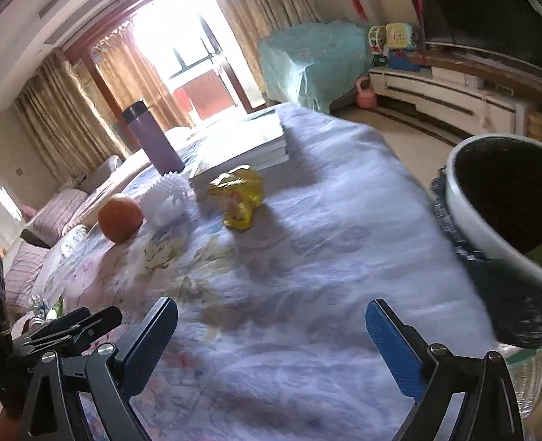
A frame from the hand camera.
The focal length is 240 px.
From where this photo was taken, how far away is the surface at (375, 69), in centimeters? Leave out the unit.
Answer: 127.2
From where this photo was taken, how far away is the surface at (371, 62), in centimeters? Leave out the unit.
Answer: 131.8
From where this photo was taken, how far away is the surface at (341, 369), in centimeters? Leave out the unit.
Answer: 10.6
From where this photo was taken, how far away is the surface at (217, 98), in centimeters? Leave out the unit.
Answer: 323.6
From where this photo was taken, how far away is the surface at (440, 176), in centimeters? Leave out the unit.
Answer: 17.3
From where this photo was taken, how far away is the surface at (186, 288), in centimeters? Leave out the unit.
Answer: 20.3
